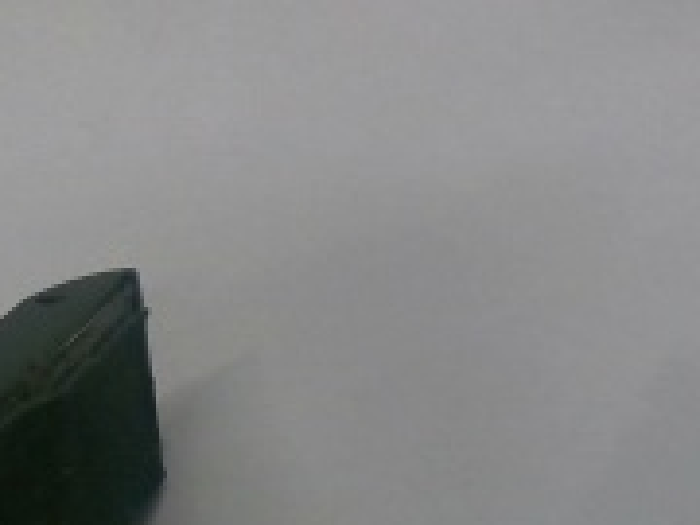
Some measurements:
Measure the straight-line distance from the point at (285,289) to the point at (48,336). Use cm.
About 4.5 centimeters, straight-line.
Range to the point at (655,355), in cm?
Close to 10.8 centimeters.
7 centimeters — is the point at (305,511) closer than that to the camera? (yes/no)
No.
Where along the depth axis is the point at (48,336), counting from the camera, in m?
That's 0.076 meters.
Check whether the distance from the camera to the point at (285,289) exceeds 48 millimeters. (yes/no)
Yes.
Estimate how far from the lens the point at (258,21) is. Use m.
I'd say 0.156 meters.
